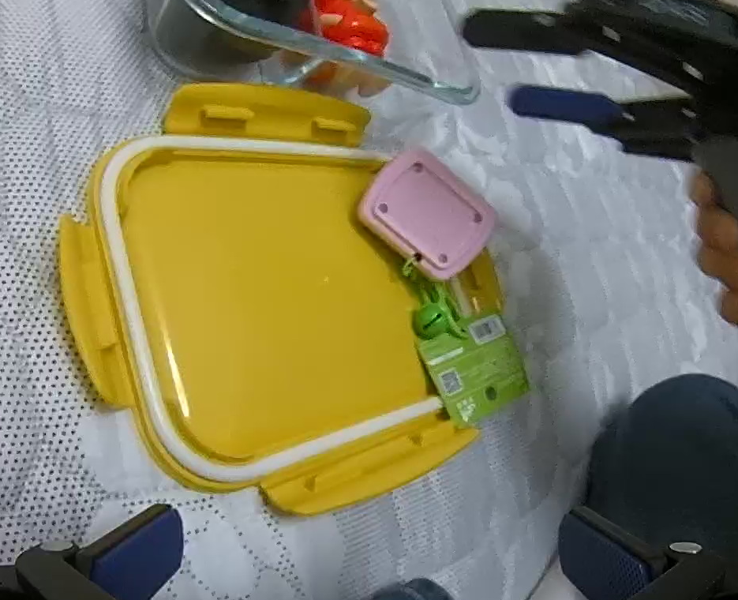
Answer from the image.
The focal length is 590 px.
> Which sits closer to the camera, the surface at (344, 108) or the surface at (334, 381), in this frame?
The surface at (334, 381), I think.
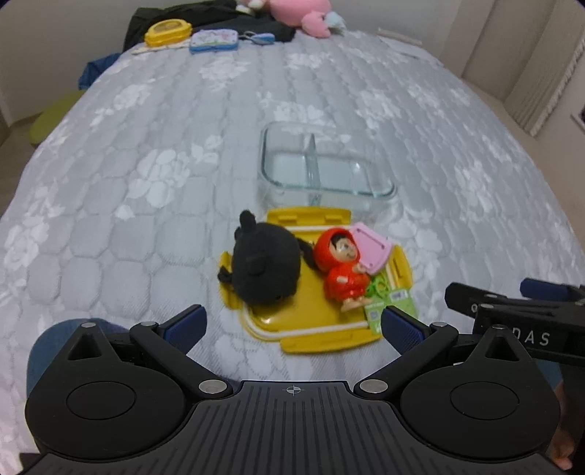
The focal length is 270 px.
> Which sits closer to the camera, the surface at (354, 272) or the surface at (336, 69), in this frame?
The surface at (354, 272), I think.
